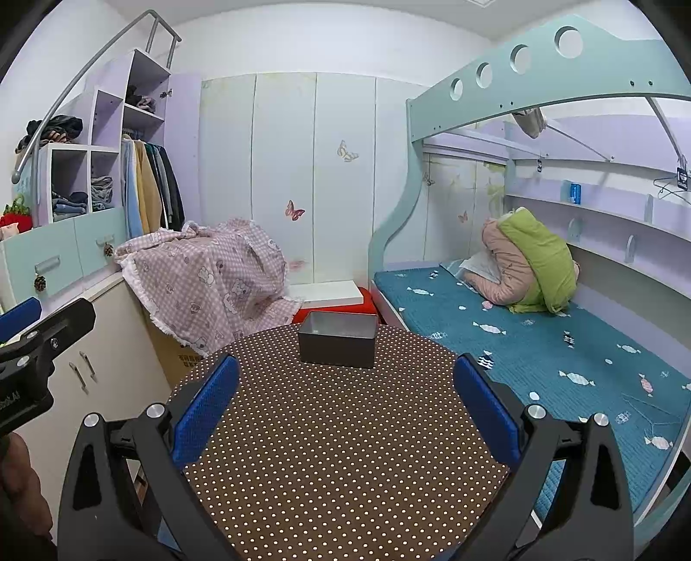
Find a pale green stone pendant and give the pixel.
I don't see a pale green stone pendant.
Point to the dotted table.
column 346, row 453
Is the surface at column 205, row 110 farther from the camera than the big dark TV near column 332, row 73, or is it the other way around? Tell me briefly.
I can't spot any big dark TV.
